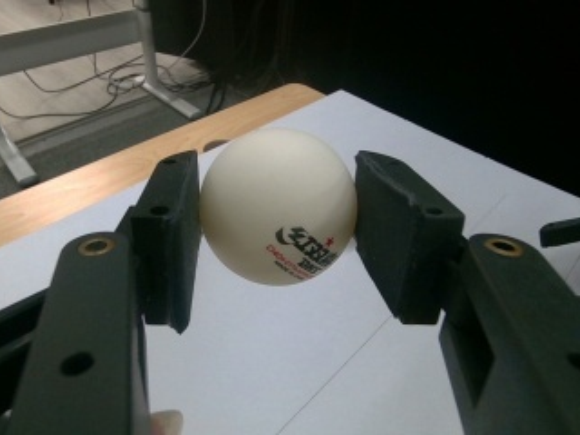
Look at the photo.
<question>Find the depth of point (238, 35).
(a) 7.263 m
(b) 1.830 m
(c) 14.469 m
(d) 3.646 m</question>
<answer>(b) 1.830 m</answer>
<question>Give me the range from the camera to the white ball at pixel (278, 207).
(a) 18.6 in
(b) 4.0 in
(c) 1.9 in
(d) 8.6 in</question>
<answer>(b) 4.0 in</answer>
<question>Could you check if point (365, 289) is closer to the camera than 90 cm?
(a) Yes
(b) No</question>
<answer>(a) Yes</answer>
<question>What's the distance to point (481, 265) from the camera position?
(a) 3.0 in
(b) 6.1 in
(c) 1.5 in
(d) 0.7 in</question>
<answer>(a) 3.0 in</answer>
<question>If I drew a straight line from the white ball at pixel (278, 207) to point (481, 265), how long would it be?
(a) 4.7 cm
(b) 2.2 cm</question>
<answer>(a) 4.7 cm</answer>
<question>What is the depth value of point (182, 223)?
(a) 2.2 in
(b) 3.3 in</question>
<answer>(b) 3.3 in</answer>
